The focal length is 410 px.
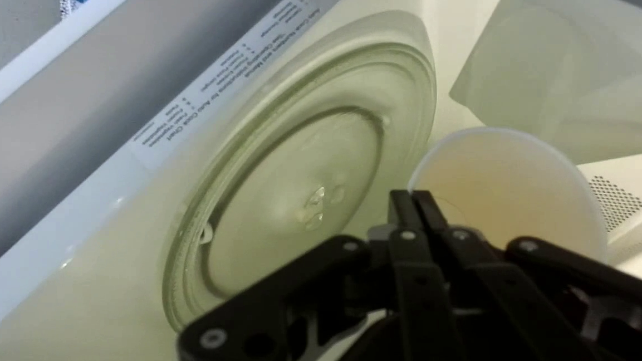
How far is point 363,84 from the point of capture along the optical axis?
0.274 m

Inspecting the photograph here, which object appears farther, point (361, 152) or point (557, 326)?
point (361, 152)

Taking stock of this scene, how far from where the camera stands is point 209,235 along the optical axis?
0.251 m

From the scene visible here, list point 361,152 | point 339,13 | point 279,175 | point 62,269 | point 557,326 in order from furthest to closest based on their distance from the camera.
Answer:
point 361,152, point 279,175, point 339,13, point 62,269, point 557,326

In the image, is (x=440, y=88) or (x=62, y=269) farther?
(x=440, y=88)

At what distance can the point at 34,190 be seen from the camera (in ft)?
0.693

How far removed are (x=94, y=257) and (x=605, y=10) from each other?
272mm

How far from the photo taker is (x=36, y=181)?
209 mm

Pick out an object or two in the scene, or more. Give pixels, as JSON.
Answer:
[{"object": "pale cup", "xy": [510, 184]}, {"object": "glass turntable", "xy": [293, 195]}]

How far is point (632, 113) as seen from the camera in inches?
8.66

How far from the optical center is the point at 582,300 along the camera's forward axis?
10.5 cm

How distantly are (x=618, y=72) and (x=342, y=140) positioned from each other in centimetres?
17.1

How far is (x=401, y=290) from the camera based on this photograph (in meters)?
0.093

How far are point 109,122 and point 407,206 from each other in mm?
163

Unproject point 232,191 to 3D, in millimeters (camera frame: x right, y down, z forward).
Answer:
(-52, 7, 245)

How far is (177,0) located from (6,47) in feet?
1.855

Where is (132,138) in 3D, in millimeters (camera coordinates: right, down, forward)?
(-97, -22, 215)

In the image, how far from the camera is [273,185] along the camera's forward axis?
0.271m
